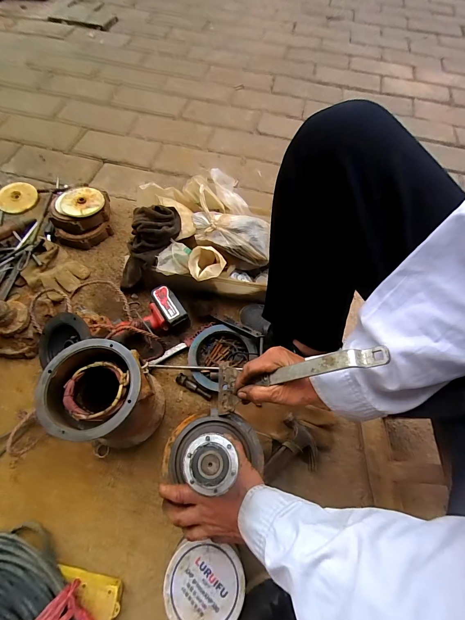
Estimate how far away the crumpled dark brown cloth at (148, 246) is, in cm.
69.7
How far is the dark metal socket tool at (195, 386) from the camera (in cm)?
64.2
